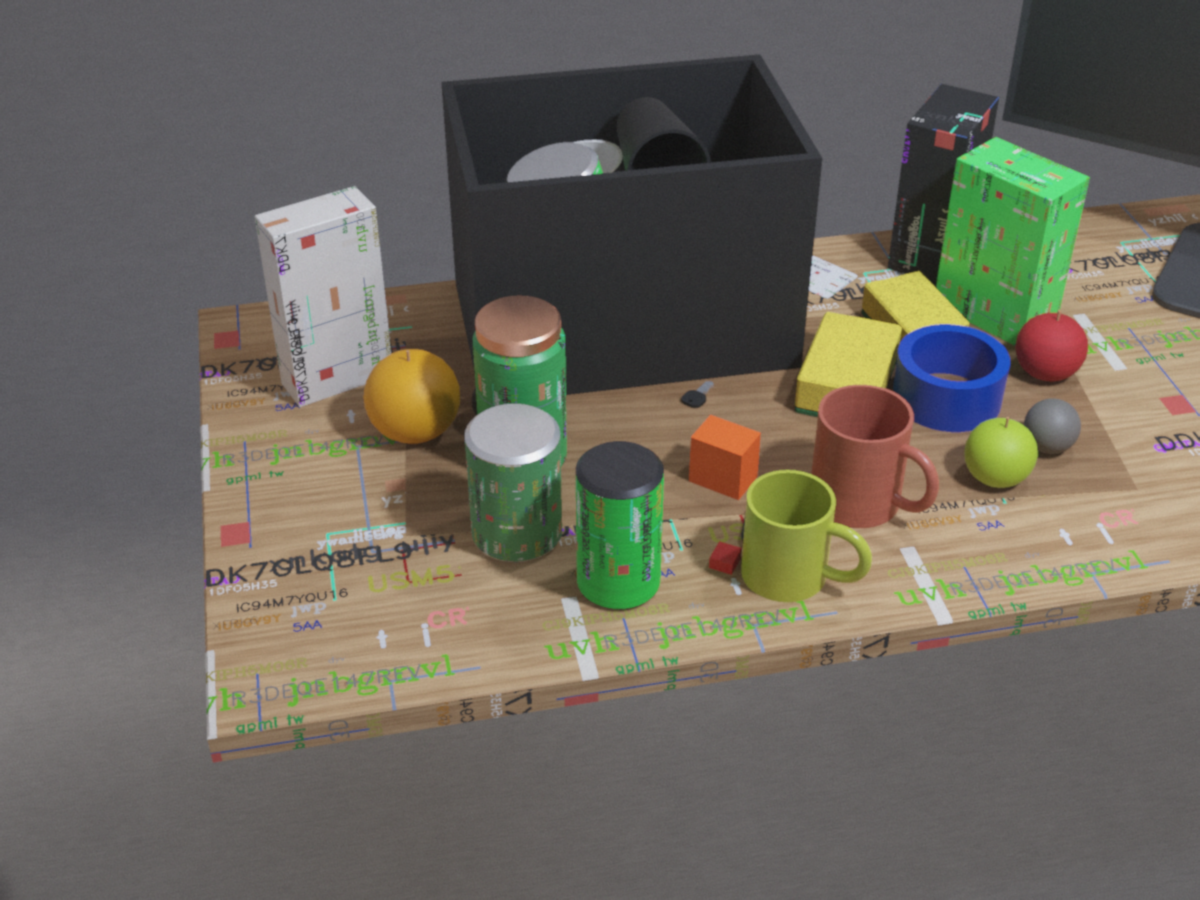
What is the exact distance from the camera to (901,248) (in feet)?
5.172

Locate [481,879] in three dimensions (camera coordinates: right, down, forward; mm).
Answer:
(-151, 546, 2008)

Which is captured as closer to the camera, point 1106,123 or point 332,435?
point 332,435

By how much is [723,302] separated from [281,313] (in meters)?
0.388

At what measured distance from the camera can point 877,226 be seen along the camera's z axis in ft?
10.551

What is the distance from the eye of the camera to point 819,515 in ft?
4.077

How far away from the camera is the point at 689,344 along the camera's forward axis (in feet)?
4.684

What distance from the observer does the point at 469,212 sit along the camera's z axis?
4.261 feet

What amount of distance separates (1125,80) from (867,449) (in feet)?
1.749

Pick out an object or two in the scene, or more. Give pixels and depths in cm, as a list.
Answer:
- can (619, 524): 116.6 cm
- block (724, 457): 130.7 cm

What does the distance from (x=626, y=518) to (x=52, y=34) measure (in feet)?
10.699

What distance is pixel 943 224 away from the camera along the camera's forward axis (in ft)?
5.042

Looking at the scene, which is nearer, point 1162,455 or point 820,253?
point 1162,455

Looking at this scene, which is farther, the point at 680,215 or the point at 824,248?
the point at 824,248

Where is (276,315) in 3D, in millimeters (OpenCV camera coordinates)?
(-284, -118, 1386)

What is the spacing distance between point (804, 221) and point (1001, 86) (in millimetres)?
2533

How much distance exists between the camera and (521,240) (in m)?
1.325

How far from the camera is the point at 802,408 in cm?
141.3
